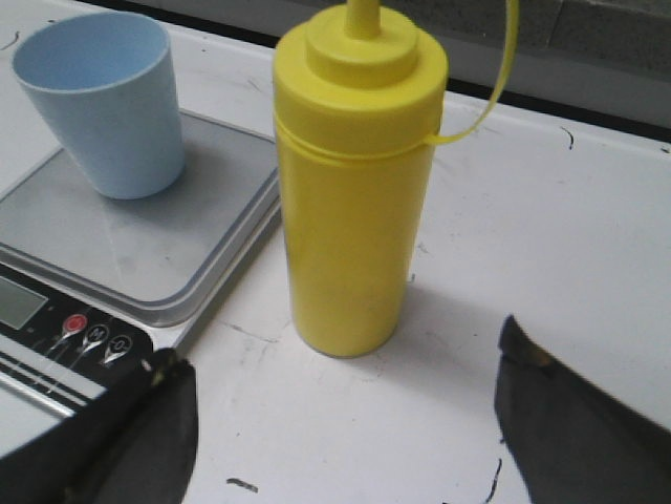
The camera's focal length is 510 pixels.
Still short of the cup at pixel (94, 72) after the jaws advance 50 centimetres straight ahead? no
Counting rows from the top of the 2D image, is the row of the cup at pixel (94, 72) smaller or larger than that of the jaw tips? smaller
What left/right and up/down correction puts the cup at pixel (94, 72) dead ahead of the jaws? left: 13.6 centimetres / up: 5.6 centimetres
